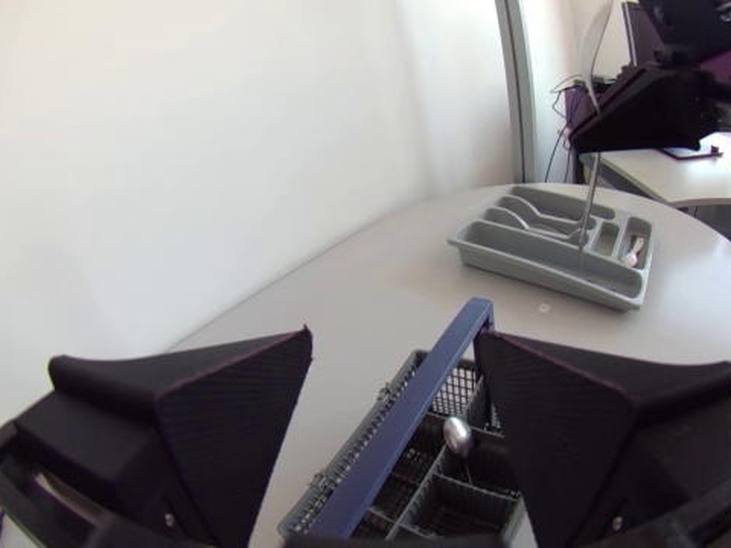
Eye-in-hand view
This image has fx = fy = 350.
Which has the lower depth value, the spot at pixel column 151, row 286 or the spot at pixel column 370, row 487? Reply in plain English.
I'd say the spot at pixel column 370, row 487.

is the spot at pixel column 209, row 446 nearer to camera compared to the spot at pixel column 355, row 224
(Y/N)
Y

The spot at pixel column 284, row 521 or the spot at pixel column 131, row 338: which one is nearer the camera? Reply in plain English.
The spot at pixel column 284, row 521, by the look of it.

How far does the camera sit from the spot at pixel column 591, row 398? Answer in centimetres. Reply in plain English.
Somewhere near 4.9 centimeters.

